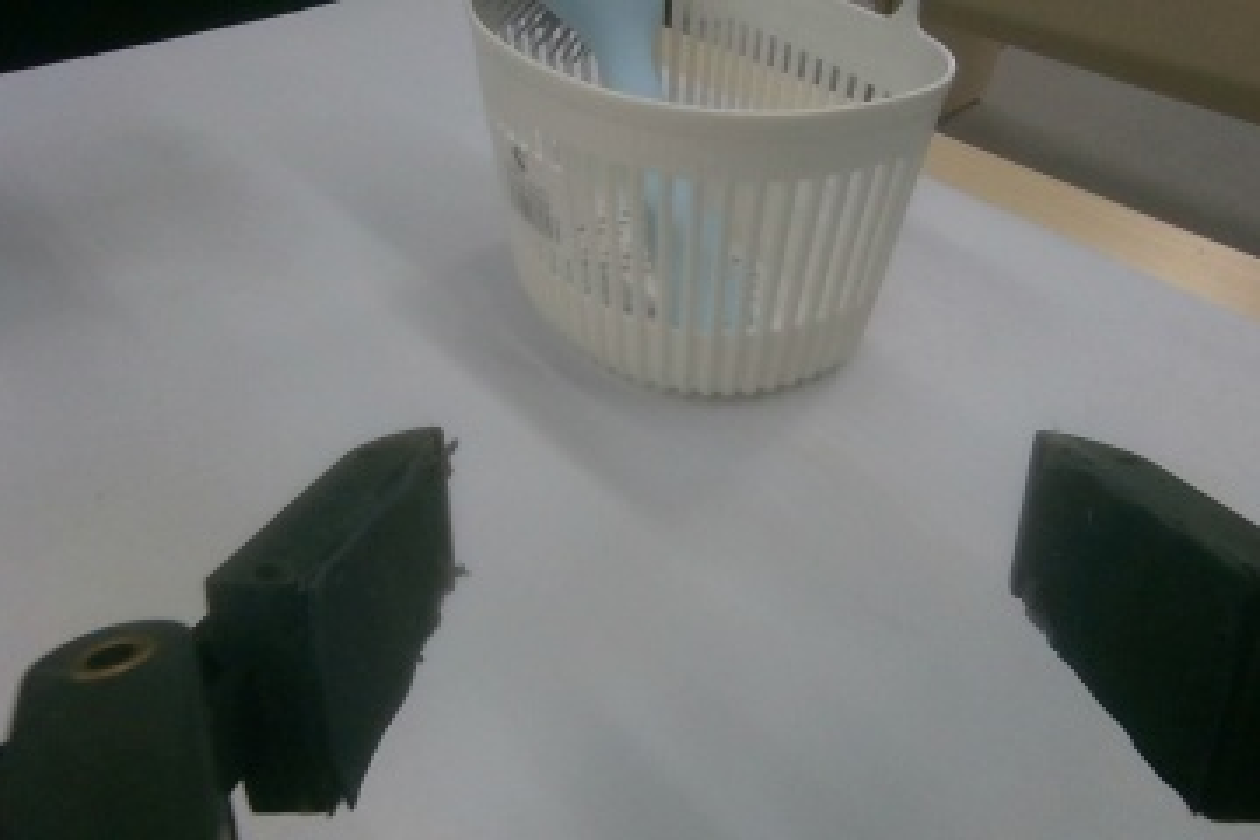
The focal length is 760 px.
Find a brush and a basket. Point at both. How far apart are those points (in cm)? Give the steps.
Brush: pixel (621, 40), depth ~ 24.1 cm
Basket: pixel (708, 225), depth ~ 20.7 cm
Gap in the image plane ~ 7.3 cm
Depth gap = 24.1 - 20.7 = 3.4 cm
Distance = sqrt(gap in the image plane**2 + depth gap**2) = sqrt(7.3**2 + 3.4**2) = 8.1 cm
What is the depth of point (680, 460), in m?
0.241
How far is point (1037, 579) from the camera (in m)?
0.092
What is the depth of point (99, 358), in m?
0.263
